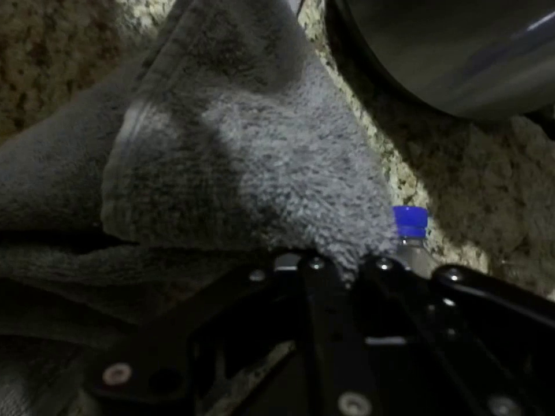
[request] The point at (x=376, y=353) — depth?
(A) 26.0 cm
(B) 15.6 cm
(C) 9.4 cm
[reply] C
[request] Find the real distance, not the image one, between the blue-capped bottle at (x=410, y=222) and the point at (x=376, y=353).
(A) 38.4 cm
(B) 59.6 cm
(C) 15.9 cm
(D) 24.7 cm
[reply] D
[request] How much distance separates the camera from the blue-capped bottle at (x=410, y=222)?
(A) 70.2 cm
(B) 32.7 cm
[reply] B
